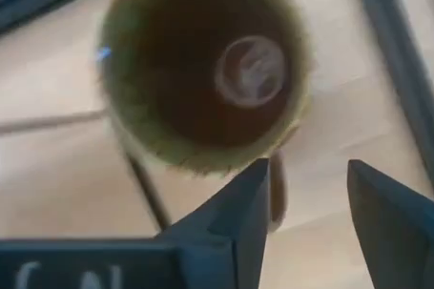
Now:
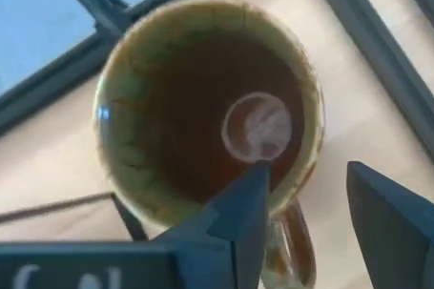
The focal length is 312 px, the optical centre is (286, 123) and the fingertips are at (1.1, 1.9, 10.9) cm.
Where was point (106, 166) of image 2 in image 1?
[105, 98]
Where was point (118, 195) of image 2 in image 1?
[115, 119]
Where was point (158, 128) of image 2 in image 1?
[154, 65]
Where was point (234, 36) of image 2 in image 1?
out of view
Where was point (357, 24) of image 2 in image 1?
out of view
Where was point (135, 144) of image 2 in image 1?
[132, 80]
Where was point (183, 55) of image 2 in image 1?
out of view
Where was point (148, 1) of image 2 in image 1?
out of view
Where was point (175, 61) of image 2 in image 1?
[173, 0]
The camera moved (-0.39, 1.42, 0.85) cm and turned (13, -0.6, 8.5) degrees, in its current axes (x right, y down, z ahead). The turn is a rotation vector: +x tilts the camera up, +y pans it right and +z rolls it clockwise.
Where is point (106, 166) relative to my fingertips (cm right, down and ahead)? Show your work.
Same point in image 1: (105, 98)
Lens distortion: small
Corrected for the turn = (105, 98) rotated by (-13, 0.6, -8.5) degrees = (110, 196)
Parallax in y = 196 - 166 = 30 px
Pixels from centre = 196 - 123 = 73 px
Depth = (focal length * move down - pixels from centre * move ahead) / parallax = (312 * 1.42 - 73 * 0.85) / 30 = (443.04 - 62.05) / 30 = 380.99 / 30 = 12.7 cm
Right of the camera = (x - centre x) * depth / focal length = (106 - 286) * 12.7 / 312 = -7.3 cm
Down from the camera = (y - centre y) * depth / focal length = (166 - 123) * 12.7 / 312 = 1.8 cm
From the fingertips = (right, down, depth) - fingertips = (-7.3, 1.8, 12.7) - (1.1, 1.9, 10.9) = (-8.4, -0.1, 1.8) cm
If I closed now, would that point be between the fingertips? no
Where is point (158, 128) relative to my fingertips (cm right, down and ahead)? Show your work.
Same point in image 1: (154, 65)
Lens distortion: small
Corrected for the turn = (154, 65) rotated by (-13, 0.6, -8.5) degrees = (157, 156)
Parallax in y = 156 - 128 = 28 px
Pixels from centre = 156 - 123 = 33 px
Depth = (focal length * move down - pixels from centre * move ahead) / parallax = (312 * 1.42 - 33 * 0.85) / 28 = (443.04 - 28.05) / 28 = 414.99 / 28 = 14.8 cm
Right of the camera = (x - centre x) * depth / focal length = (158 - 286) * 14.8 / 312 = -6.1 cm
Down from the camera = (y - centre y) * depth / focal length = (128 - 123) * 14.8 / 312 = 0.2 cm
From the fingertips = (right, down, depth) - fingertips = (-6.1, 0.2, 14.8) - (1.1, 1.9, 10.9) = (-7.2, -1.7, 3.9) cm
If I closed now, would that point be between the fingertips? no
